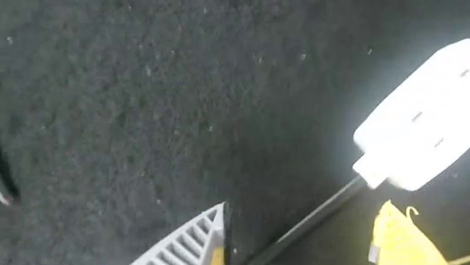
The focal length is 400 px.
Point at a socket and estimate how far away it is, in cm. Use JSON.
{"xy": [438, 116], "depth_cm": 14.0}
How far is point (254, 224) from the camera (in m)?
0.15
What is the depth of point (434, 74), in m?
0.14
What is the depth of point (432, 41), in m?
0.16
